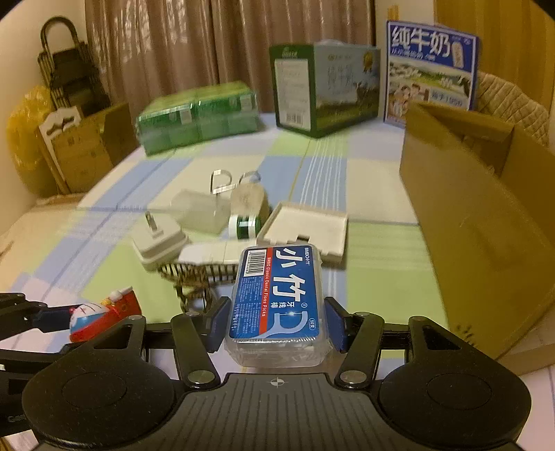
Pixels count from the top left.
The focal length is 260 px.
Question: How broad is the blue label located at (276, 301), in mm?
Answer: 42 millimetres.

Question: depth of the brown cardboard box located at (478, 180)
[mm]
Answer: 143 millimetres.

